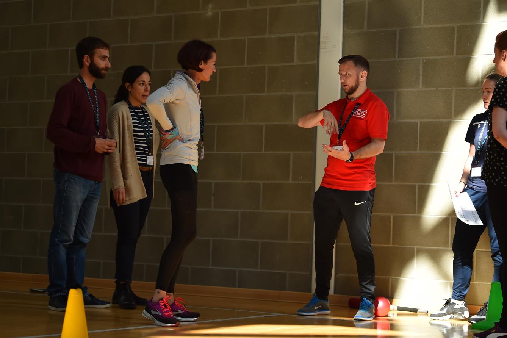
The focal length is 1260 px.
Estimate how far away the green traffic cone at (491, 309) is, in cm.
659.4
